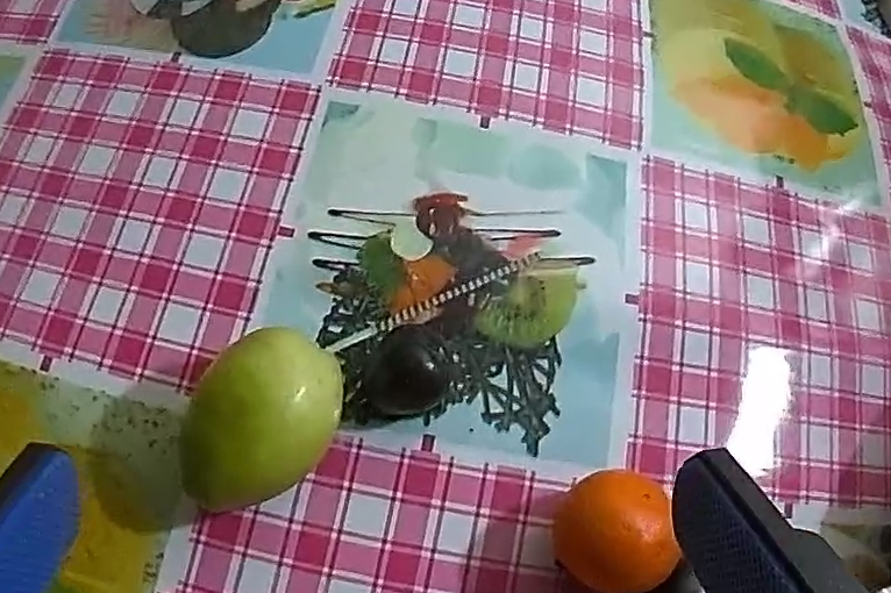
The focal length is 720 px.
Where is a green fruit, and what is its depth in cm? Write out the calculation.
Location: (264, 409)
Edge pixels: (199, 385), (317, 463)
Size in pixels = √((317 − 199)² + (463 − 385)²) = 141 px
Real size ≈ 3.7 cm
Depth = focal length × real size ÷ size in pixels = 720 × 3.7 ÷ 141 = 18.9 cm
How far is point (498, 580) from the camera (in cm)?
18.8
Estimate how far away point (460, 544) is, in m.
0.19
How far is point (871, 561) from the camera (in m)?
0.18
